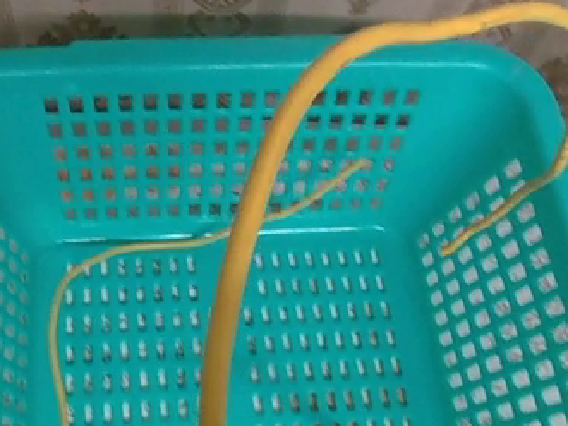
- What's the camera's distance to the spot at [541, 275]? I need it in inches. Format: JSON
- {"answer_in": 11.0}
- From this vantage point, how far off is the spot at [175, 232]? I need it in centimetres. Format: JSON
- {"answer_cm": 34.9}
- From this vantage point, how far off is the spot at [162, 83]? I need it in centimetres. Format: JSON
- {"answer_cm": 28.4}
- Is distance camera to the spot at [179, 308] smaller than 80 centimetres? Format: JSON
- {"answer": true}
